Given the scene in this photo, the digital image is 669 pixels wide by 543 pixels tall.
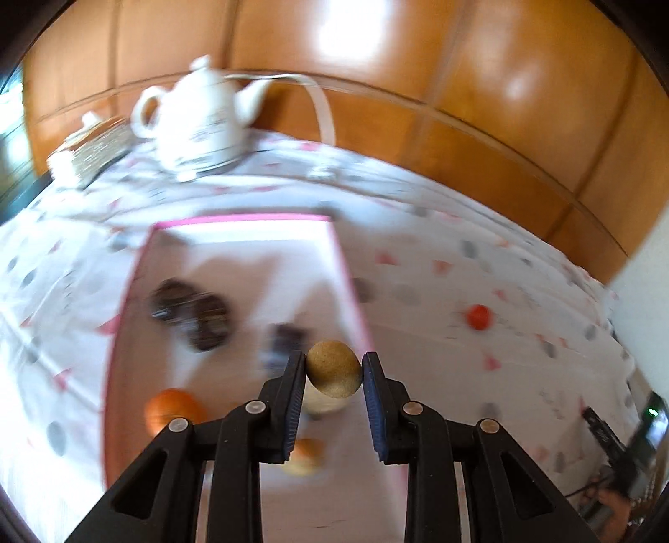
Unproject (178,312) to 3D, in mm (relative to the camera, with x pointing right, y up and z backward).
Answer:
(-112, -16, -162)

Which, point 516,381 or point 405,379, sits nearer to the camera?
point 405,379

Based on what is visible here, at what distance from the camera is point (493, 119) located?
307 millimetres

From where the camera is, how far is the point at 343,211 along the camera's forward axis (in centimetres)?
31.4

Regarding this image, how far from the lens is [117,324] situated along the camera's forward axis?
14.2cm

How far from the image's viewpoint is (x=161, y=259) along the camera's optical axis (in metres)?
0.219

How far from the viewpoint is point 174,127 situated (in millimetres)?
261

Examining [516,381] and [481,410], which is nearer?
[481,410]

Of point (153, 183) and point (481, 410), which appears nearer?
point (481, 410)

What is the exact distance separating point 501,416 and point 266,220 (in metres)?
0.313

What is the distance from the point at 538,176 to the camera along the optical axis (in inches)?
13.78

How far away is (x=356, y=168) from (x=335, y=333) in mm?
324

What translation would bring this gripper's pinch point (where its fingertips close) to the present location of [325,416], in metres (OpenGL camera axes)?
(-0.005, -0.054, -0.035)

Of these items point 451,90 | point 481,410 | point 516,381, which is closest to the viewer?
point 481,410

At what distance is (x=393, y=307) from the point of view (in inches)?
9.76

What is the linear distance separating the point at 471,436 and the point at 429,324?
0.634 ft

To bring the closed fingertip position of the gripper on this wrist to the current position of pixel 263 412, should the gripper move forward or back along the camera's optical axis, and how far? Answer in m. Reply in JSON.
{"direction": "back", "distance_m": 0.061}

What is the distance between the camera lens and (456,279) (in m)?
0.303

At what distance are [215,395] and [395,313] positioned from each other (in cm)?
17.5

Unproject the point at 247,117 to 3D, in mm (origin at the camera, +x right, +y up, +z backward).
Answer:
(-132, 270, -319)

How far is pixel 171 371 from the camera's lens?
0.158 metres

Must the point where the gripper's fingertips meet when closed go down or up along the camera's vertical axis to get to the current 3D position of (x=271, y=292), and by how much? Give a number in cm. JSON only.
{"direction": "up", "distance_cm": 3.3}

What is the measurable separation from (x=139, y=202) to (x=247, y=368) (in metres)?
0.291

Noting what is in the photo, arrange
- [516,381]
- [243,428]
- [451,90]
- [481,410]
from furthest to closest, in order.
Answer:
[451,90] > [516,381] > [481,410] > [243,428]

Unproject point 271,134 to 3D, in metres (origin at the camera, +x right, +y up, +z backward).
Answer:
(-0.115, 0.293, -0.408)

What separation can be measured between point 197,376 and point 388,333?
0.164 metres

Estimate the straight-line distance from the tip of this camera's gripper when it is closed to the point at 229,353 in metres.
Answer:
0.093
